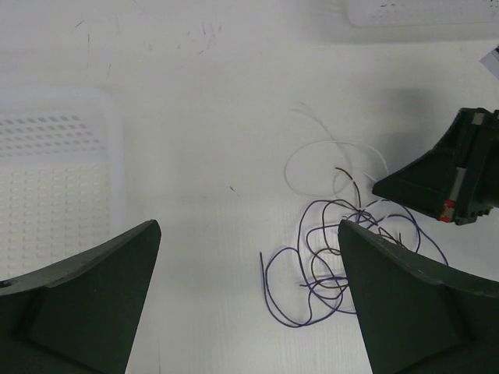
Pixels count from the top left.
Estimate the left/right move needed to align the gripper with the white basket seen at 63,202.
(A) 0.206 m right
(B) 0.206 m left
(B)
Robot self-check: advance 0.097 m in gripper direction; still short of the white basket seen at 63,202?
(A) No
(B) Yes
(B)
